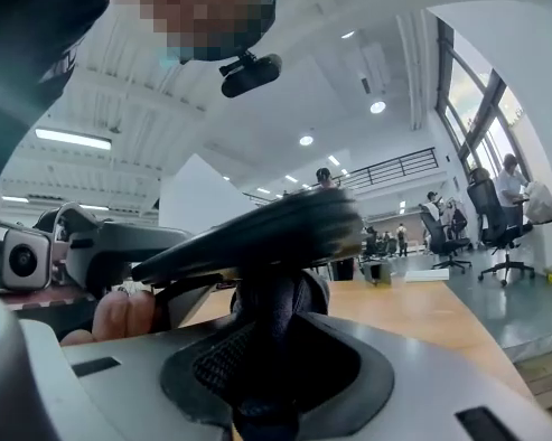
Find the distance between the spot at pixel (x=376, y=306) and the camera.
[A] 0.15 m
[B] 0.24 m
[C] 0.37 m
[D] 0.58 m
C
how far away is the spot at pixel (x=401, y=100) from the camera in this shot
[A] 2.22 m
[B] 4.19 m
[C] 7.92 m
B
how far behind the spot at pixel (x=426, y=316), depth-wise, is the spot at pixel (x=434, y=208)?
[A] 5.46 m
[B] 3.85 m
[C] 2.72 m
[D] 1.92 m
D
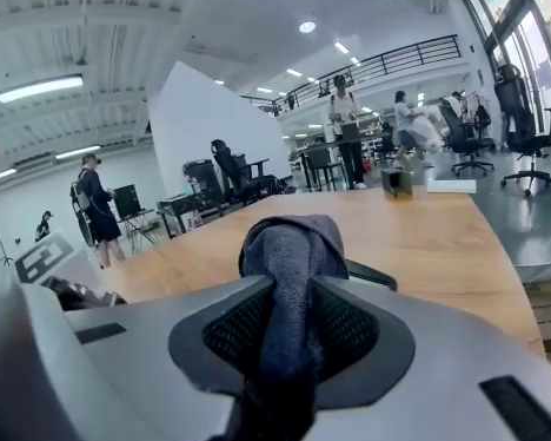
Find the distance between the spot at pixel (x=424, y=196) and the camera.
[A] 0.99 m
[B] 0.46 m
B
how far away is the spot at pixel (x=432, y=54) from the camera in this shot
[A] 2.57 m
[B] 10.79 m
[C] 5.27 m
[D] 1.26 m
A
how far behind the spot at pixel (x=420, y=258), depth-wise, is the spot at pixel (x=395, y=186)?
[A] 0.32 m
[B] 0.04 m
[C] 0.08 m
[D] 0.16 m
A
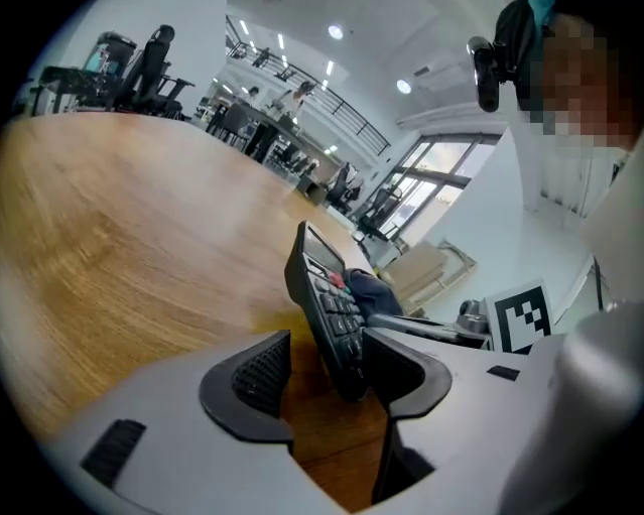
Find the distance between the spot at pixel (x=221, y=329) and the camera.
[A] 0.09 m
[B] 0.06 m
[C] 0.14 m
A
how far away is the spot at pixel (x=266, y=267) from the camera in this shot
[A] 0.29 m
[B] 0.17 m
B
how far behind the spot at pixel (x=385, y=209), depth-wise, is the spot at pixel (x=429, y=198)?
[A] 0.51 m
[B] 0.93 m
B
